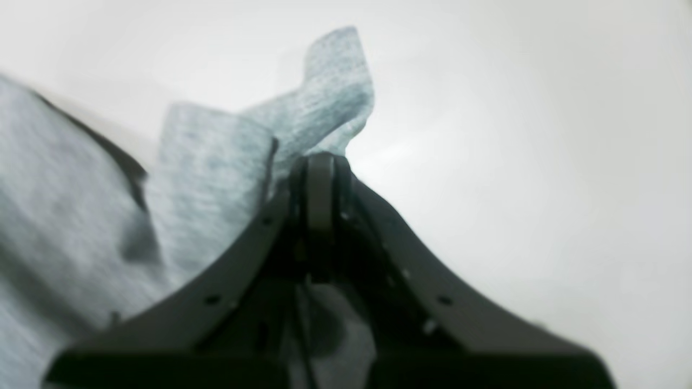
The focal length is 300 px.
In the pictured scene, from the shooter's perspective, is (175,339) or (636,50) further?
(636,50)

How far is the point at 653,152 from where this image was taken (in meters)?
0.117

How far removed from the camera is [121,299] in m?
0.118

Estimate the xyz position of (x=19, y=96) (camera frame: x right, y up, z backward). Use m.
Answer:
(-0.128, 0.038, -0.113)

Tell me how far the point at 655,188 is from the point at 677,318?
58 millimetres

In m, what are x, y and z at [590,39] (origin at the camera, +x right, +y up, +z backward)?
(0.096, 0.061, -0.114)

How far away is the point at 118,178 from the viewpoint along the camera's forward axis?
0.375 feet

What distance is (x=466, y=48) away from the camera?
11.5 centimetres

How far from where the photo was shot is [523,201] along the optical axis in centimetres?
11.9

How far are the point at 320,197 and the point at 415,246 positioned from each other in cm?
3.5

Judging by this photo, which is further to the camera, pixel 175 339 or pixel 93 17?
pixel 93 17

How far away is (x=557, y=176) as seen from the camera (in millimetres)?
118

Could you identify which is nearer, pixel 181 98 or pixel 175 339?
pixel 175 339

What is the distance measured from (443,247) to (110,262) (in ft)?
0.437

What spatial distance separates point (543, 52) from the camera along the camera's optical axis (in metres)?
0.115

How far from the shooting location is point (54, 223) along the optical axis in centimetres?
11.5

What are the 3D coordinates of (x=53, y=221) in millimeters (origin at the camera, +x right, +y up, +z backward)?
(-115, -11, -115)

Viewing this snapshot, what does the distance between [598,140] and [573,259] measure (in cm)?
4.9

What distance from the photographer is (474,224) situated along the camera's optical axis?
119mm

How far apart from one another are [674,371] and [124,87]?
0.261 meters
